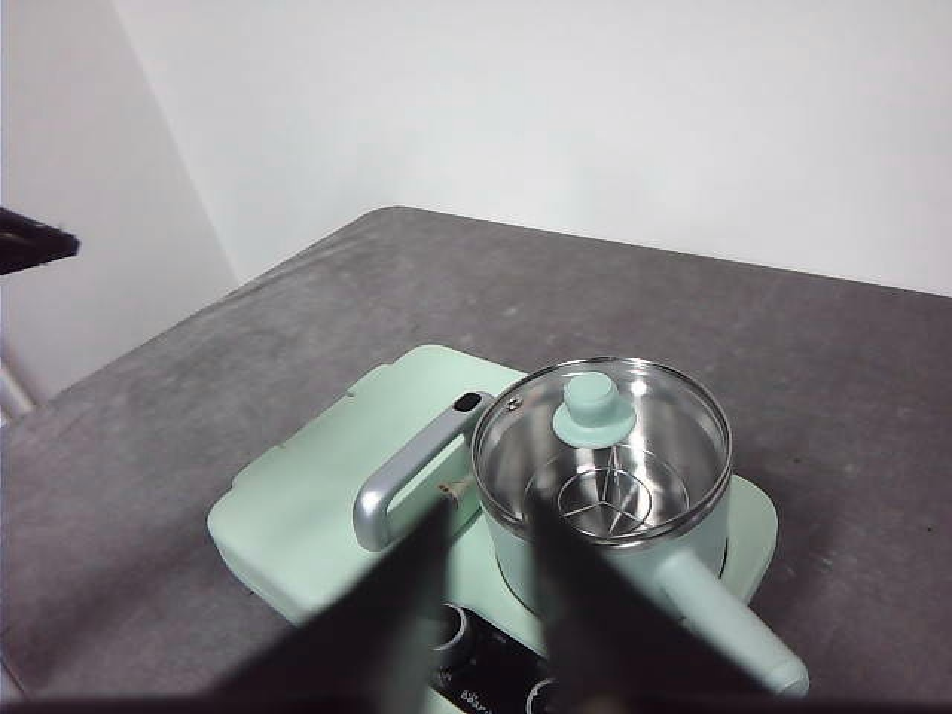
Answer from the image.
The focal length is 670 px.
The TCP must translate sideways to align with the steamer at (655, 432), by eleven centimetres to the right.
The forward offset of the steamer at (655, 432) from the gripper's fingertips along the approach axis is twenty-eight centimetres.
